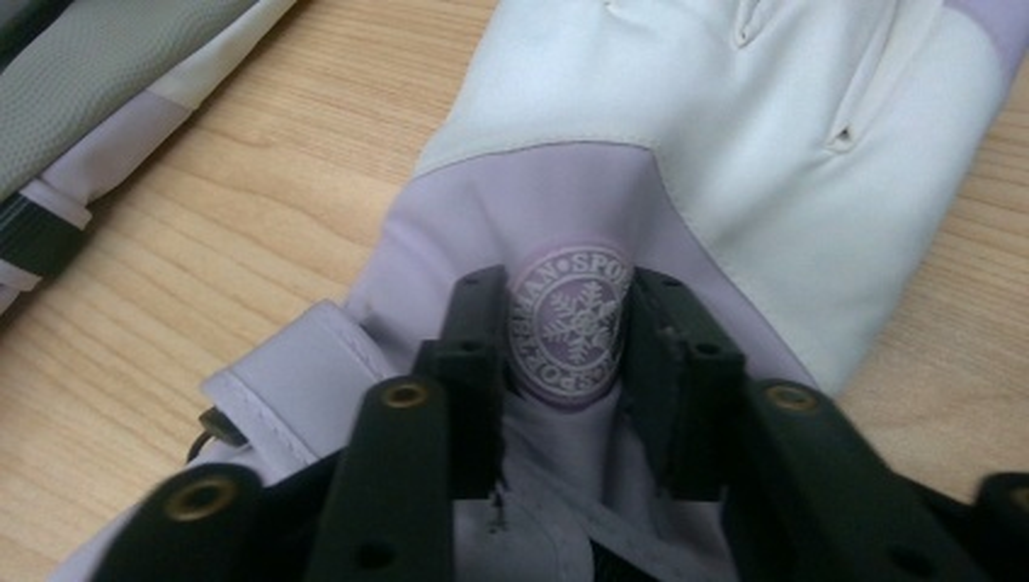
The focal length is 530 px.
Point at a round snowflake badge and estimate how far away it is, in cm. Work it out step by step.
Pixel: (569, 289)
Edge pixels: (555, 402), (576, 249)
Size in pixels = √((576 - 555)² + (402 - 249)²) = 154 px
Actual size ≈ 2.7 cm
Depth = focal length × actual size / size in pixels = 530 × 2.7 / 154 = 9.3 cm
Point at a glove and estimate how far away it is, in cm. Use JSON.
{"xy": [717, 141], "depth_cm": 10.3}
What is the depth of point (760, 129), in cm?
10.5
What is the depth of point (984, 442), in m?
0.104
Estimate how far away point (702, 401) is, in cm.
6.9
